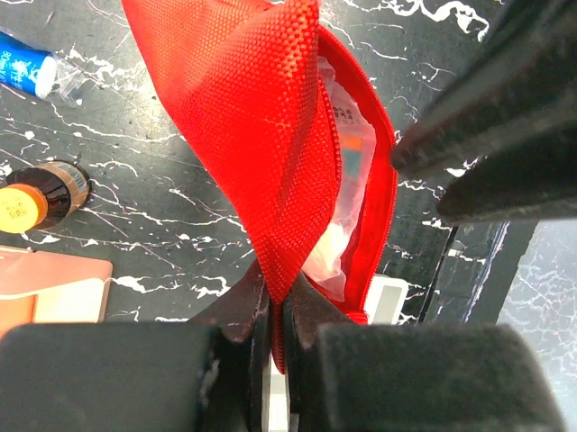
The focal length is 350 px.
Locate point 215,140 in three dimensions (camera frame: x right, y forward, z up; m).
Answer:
(-0.016, 0.085, 0.019)

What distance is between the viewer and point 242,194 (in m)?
0.09

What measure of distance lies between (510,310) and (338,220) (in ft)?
1.48

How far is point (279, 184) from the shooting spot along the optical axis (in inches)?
3.18

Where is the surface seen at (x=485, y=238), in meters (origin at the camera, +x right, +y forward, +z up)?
(0.258, 0.445, -0.025)

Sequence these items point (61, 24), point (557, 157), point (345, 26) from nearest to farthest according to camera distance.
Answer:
point (557, 157) → point (61, 24) → point (345, 26)

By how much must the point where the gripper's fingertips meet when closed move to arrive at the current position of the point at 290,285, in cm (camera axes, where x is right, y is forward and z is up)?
(0.4, -4.5, -0.1)

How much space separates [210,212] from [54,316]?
0.574ft

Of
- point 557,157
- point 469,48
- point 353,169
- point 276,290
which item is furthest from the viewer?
point 469,48

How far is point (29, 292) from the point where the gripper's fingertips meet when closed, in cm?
20.4

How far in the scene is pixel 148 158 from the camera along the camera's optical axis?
12.52 inches

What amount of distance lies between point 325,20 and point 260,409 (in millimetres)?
345

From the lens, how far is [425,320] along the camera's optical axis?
17.88 inches

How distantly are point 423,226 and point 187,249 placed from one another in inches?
10.55

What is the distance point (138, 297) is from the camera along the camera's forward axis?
1.141ft

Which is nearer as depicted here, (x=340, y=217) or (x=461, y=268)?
(x=340, y=217)

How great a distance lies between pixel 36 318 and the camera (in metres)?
0.33

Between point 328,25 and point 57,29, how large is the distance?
0.23 metres

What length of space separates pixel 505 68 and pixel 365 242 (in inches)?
5.00

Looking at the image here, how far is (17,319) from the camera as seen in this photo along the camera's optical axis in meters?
0.29

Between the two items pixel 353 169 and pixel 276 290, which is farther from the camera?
pixel 353 169

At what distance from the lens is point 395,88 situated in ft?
1.19

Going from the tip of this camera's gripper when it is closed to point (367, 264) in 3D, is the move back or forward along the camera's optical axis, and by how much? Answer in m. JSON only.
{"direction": "forward", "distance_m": 0.030}

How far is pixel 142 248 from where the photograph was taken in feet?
1.11

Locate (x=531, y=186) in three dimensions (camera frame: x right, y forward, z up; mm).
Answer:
(54, 76, 7)

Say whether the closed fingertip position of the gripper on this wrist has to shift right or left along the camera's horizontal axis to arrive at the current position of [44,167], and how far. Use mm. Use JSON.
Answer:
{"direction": "left", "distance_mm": 168}

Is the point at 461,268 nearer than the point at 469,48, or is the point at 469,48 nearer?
the point at 469,48
